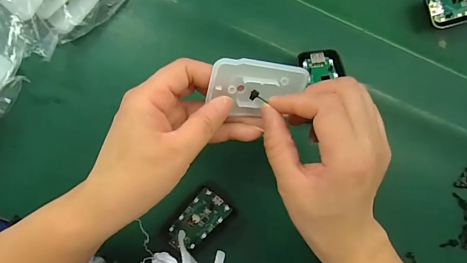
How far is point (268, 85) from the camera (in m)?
0.234
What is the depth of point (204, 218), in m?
0.306
